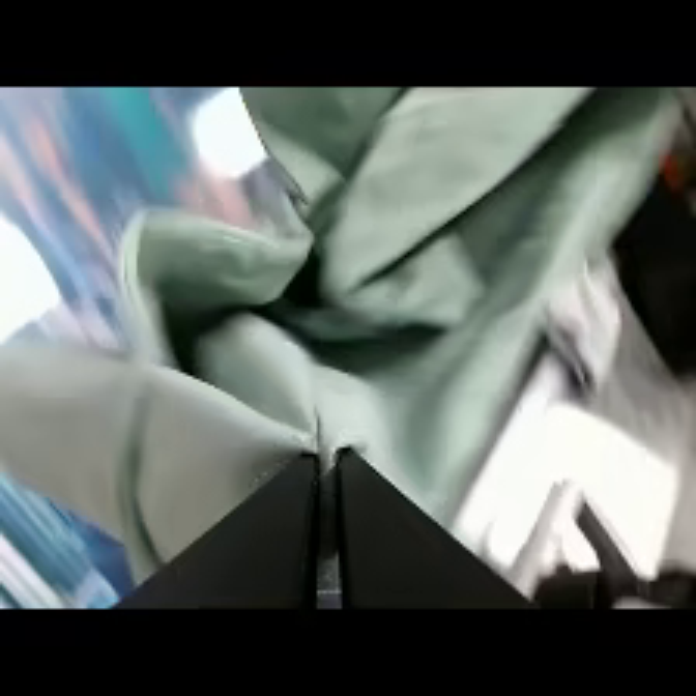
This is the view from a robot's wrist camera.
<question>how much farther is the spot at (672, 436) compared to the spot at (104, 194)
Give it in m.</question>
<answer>0.511 m.</answer>
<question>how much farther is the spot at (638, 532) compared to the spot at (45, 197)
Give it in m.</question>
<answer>0.421 m.</answer>
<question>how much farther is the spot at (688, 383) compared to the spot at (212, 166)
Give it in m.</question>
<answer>0.491 m.</answer>
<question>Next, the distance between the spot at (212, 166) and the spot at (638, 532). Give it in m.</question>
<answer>0.682 m.</answer>
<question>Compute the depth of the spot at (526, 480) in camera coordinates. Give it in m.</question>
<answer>0.793 m.</answer>
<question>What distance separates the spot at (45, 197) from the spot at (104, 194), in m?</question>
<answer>0.044 m.</answer>
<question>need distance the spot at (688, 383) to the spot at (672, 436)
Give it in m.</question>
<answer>0.102 m.</answer>
